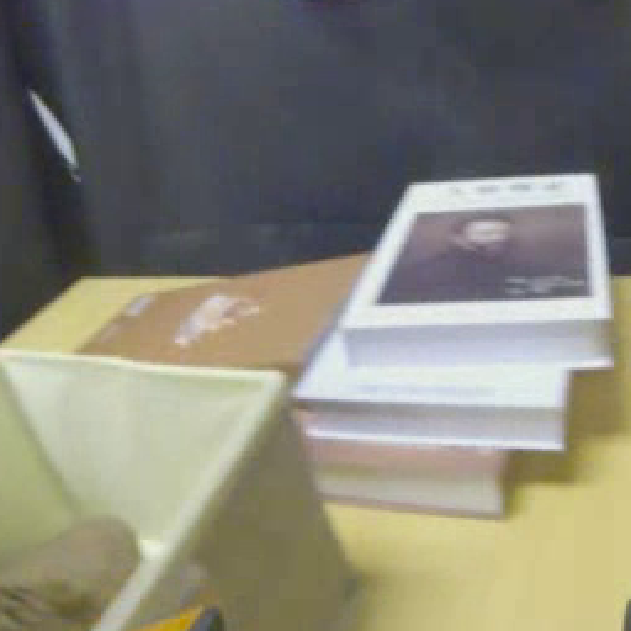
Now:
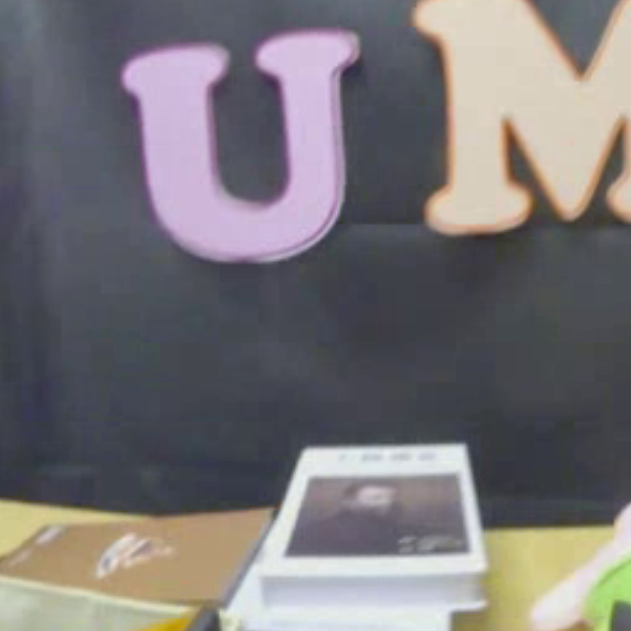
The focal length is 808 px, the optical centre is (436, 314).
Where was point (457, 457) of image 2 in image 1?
[585, 187]
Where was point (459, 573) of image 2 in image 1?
[580, 321]
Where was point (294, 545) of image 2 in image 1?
[389, 291]
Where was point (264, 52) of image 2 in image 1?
out of view
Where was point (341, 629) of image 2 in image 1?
[437, 395]
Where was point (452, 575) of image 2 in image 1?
[571, 324]
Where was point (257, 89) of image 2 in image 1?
out of view
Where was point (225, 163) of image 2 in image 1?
out of view
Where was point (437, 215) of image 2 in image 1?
out of view
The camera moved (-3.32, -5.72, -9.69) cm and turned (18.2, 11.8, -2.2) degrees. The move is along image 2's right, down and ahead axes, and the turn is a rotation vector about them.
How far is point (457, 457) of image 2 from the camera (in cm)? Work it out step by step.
Match in image 1: (585, 187)
Lens distortion: too large to triangulate
Estimated depth ≈ 78.0 cm
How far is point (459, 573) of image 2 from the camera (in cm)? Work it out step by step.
Match in image 1: (580, 321)
Lens distortion: too large to triangulate
Estimated depth ≈ 55.8 cm
